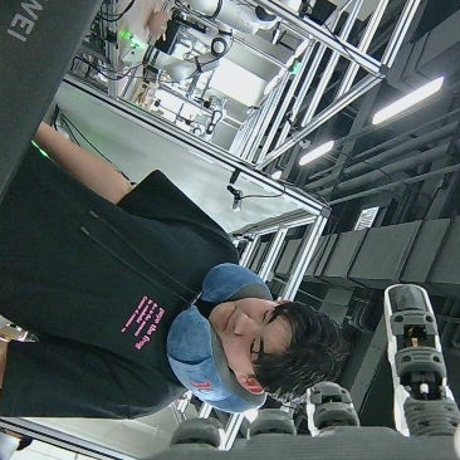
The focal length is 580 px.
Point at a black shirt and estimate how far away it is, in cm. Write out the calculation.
Position in the image: (94, 275)
Endpoints: (4, 379), (181, 192)
Span in pixels = sqrt((181 - 4)^2 + (379 - 192)^2) = 257 px
True span ≈ 46.7 cm
Depth = focal length * true span / span in pixels = 580 * 46.7 / 257 = 105.4 cm
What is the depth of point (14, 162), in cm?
55.8
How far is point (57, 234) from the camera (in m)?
1.012
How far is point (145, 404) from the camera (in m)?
1.063
